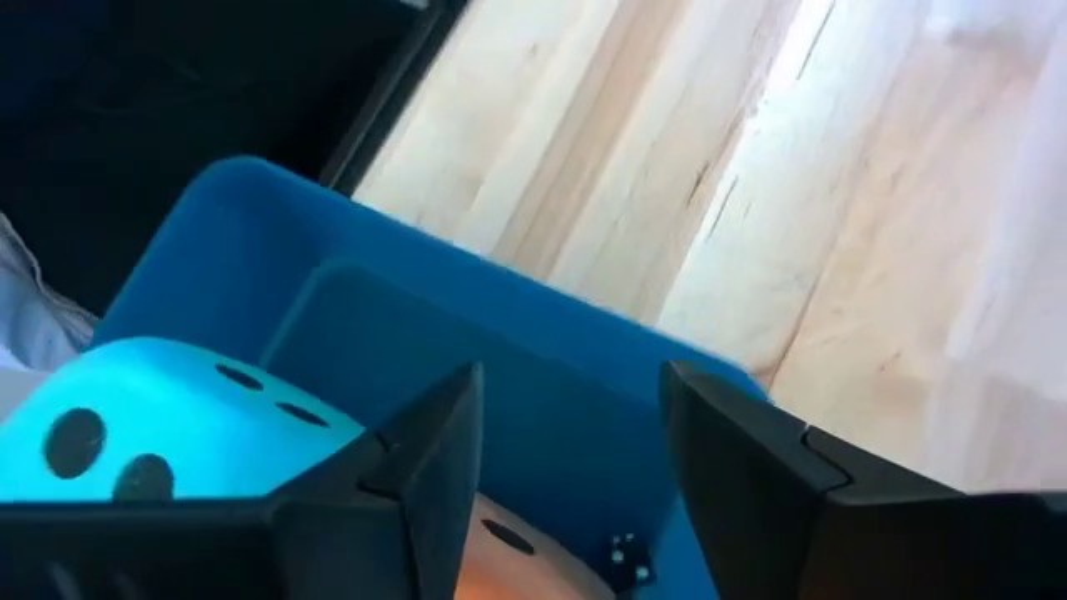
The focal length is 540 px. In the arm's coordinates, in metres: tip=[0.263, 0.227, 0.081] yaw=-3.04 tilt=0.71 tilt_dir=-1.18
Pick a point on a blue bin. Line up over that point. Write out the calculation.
Blue bin: pixel (284, 277)
Going straight down, the gripper lands at: (620, 426)
Offset right in the image ≈ -0.129 m
Offset up in the image ≈ 0.058 m
Image right, in the arm's axes = (cos(yaw), sin(yaw)) = (cos(-3.04), sin(-3.04)) = (-0.995, -0.101)
Image up, in the arm's axes = (-sin(yaw), cos(yaw)) = (0.101, -0.995)
Move = offset right × image right + offset up × image up = -0.129 × (-0.995, -0.101) + 0.058 × (0.101, -0.995) = (0.134, -0.045) m
New position = tip + move = (0.263, 0.227) + (0.134, -0.045) = (0.397, 0.182) m
Distance to move = √(0.134² + (-0.045)²) = 0.141 m
Lined up already (within 0.02 m)? 0.141 ≥ 0.02, so no
